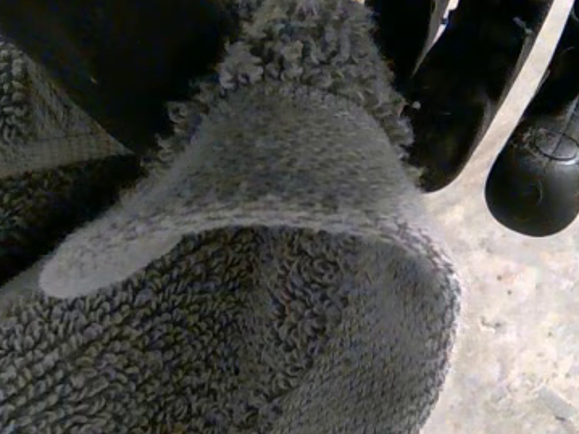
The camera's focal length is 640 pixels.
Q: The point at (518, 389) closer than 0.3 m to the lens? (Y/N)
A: N.
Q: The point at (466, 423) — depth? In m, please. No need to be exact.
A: Approximately 0.72 m.
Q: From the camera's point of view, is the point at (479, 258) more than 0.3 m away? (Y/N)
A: Y.
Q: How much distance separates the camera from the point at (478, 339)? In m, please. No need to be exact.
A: Approximately 0.75 m.
